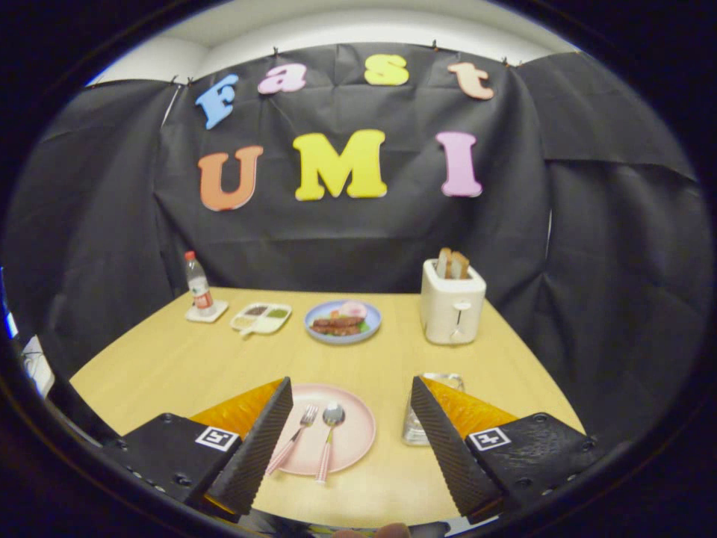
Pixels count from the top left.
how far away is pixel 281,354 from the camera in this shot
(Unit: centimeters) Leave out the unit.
46.4
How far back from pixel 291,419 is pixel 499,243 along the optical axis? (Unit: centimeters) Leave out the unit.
54.7
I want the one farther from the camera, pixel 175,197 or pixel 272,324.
pixel 175,197
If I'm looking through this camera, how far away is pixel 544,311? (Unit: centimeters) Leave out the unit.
78.9
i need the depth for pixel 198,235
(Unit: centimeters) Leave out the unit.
89.9
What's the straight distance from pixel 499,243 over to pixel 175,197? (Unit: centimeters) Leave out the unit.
145.1
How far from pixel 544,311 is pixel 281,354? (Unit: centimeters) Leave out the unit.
102.0
